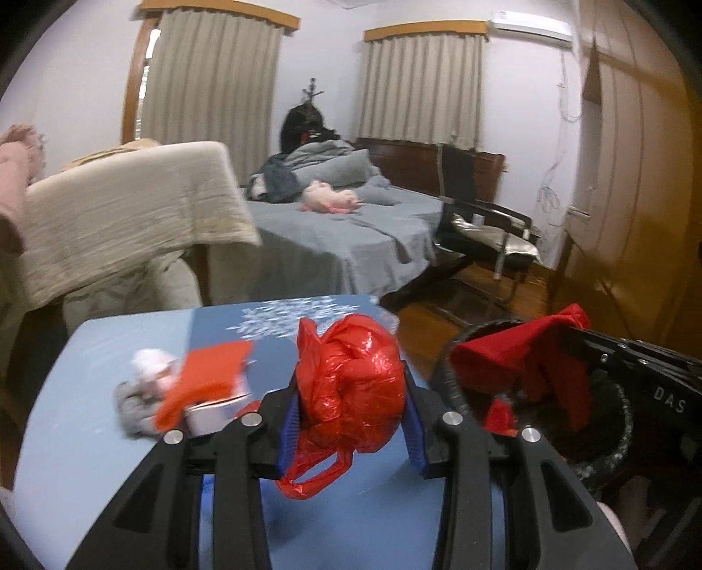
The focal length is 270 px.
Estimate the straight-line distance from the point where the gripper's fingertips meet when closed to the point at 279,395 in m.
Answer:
0.05

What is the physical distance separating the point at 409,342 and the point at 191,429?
3.651ft

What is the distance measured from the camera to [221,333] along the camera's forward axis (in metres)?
0.37

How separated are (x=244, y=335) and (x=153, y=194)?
44.2cm

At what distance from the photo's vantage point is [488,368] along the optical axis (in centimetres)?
14.6

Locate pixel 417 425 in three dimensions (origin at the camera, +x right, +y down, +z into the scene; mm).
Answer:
(21, 41, 78)

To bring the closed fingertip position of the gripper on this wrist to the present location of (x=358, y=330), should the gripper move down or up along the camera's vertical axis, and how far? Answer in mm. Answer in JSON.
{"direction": "up", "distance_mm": 22}

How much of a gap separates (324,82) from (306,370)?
145.89 inches

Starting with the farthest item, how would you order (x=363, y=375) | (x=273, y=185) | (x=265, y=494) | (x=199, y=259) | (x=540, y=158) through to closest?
1. (x=540, y=158)
2. (x=273, y=185)
3. (x=199, y=259)
4. (x=265, y=494)
5. (x=363, y=375)

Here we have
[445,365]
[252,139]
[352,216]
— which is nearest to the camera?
[445,365]

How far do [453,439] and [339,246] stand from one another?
880 millimetres

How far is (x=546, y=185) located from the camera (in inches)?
71.67

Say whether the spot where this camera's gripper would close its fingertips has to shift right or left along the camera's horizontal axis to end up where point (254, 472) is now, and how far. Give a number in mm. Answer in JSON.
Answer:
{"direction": "left", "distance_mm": 27}

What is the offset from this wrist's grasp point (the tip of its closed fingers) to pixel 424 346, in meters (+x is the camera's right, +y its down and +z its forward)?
(0.333, 0.183, 1.060)

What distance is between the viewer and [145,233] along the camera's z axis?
48.9cm

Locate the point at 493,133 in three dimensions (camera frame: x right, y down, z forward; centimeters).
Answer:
(136.5, -158.5, 195.4)

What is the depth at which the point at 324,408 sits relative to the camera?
0.287 feet

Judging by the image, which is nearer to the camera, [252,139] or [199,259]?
[199,259]

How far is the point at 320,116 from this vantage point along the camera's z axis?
268.7 cm

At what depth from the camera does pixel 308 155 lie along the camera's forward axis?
1662mm

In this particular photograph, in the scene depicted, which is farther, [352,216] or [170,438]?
[352,216]

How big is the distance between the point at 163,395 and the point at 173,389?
0.06 meters

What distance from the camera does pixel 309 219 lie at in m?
1.12

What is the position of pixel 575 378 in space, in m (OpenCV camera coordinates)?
(0.150, 0.053, 0.128)

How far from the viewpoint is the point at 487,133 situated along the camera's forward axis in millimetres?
1993

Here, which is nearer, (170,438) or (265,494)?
(170,438)

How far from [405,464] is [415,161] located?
9.436 ft
